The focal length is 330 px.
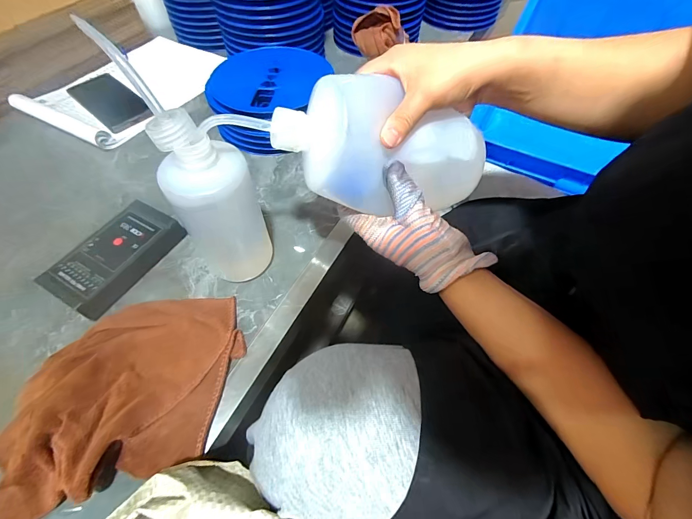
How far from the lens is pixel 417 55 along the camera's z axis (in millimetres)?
282

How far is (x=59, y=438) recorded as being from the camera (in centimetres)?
24.4

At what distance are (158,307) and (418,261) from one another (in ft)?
0.850

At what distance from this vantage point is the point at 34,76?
1.754 ft

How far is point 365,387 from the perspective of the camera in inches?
7.83

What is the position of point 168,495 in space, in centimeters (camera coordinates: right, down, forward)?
(-11.6, 15.4, 21.6)

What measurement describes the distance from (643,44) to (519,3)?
83.86 inches

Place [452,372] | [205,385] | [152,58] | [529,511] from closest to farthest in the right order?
[529,511]
[452,372]
[205,385]
[152,58]

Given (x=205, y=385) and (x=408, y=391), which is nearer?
(x=408, y=391)

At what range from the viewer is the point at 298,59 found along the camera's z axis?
1.638ft

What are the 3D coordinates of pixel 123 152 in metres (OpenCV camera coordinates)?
(-0.326, -0.156, 0.483)

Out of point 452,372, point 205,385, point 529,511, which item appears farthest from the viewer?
point 205,385

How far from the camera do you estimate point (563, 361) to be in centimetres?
24.0

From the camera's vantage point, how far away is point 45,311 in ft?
1.136

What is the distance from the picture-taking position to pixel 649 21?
2.521 feet

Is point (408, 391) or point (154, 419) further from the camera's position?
point (154, 419)

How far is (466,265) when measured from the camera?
0.277 m

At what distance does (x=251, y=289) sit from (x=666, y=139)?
0.368 metres

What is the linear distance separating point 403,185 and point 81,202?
424mm

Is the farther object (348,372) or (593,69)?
(593,69)

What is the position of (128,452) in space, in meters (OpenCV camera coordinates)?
(-0.172, 0.152, 0.260)

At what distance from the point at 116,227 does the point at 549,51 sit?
17.95 inches

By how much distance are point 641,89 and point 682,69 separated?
0.028 meters
